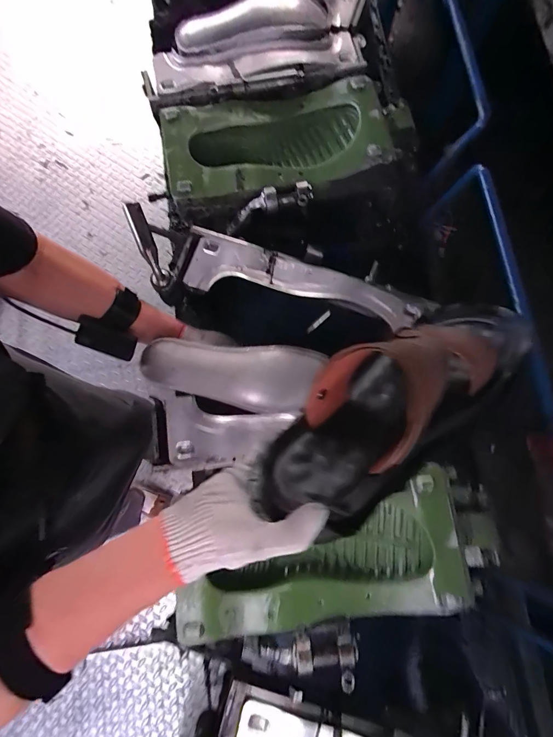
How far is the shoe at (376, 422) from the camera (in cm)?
32.3
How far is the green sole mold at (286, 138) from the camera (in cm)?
55.4
